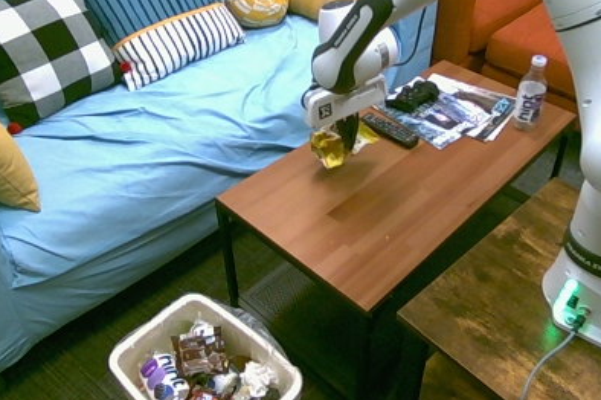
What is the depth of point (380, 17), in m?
0.971
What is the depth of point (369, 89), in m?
1.301
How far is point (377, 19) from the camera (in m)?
0.974
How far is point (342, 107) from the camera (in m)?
1.278
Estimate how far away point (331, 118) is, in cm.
127.4
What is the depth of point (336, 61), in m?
1.063
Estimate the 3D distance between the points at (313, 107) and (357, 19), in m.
0.285
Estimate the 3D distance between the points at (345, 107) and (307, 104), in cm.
9.0
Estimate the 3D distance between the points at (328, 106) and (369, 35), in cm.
29.0
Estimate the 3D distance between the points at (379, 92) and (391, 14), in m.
0.367
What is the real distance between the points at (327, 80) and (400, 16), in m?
0.189
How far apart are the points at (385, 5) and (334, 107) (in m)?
0.353
